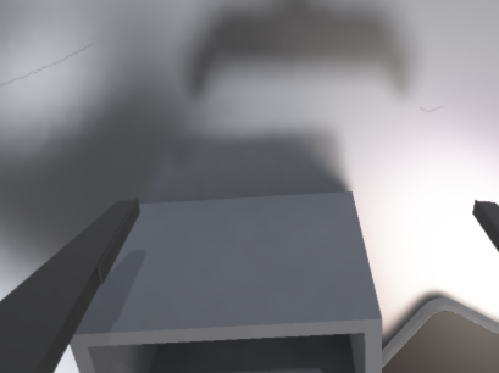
sideways offset of the bin at (237, 295) from fingertips: Left: 2.1 cm
the spot at (348, 250) lateral side vs the fingertips: Right
required lateral move for the spot at (214, 15): Left
sideways offset of the spot at (117, 199) from fingertips: Left: 7.8 cm
